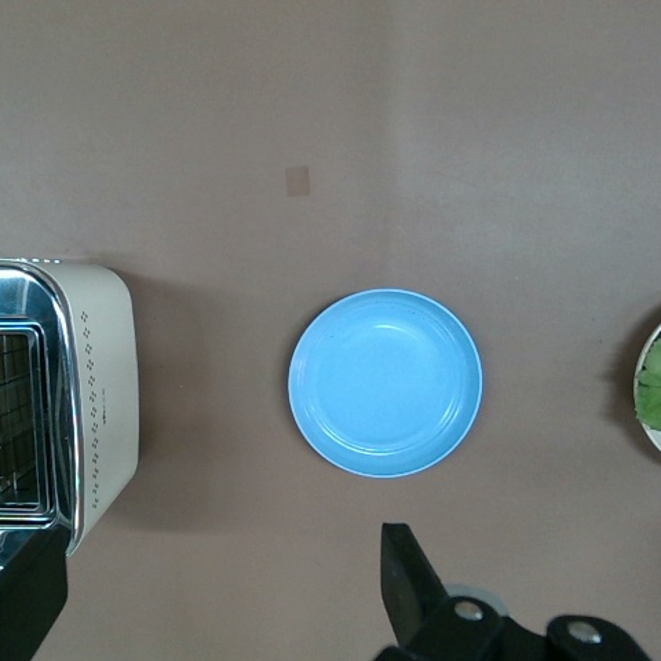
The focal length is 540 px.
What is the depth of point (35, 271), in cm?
39.6
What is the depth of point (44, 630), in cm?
13.2
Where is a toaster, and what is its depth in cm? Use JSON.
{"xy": [40, 329], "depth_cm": 39.8}
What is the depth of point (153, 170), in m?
0.56
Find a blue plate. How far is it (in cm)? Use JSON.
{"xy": [386, 372], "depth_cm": 56.3}
